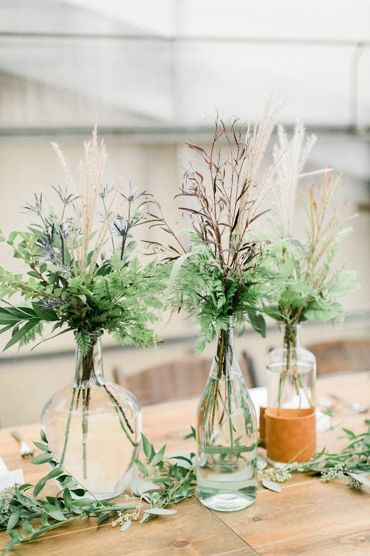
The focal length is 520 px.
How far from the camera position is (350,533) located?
814 millimetres

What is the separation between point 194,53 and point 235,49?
0.25 m

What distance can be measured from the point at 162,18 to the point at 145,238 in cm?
114

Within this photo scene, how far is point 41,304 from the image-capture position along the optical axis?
857 mm

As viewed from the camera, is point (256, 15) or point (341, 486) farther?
point (256, 15)

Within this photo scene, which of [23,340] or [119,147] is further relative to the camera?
[119,147]

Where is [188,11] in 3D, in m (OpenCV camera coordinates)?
(0.02, -1.40, 2.75)

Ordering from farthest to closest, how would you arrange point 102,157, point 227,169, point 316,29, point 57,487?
point 316,29 → point 227,169 → point 57,487 → point 102,157

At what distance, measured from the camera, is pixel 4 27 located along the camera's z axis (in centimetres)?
247

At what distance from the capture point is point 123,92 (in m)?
2.67

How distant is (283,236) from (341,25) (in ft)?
8.23

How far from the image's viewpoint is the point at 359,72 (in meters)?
3.08

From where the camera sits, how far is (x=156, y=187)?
9.29 feet

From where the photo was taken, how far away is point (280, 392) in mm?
1062

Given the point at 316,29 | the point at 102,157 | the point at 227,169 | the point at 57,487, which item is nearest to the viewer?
the point at 102,157

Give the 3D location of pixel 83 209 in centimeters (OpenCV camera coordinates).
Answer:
(-17, -11, 86)

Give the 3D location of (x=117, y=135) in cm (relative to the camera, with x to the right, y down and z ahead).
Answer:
(-35, -74, 271)

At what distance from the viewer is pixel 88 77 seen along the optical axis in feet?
8.55

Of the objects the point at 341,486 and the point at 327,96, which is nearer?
the point at 341,486

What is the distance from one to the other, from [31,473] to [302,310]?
0.64 meters

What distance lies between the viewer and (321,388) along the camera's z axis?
157 centimetres

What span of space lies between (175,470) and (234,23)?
2579 mm

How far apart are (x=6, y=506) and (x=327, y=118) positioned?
2.80 m
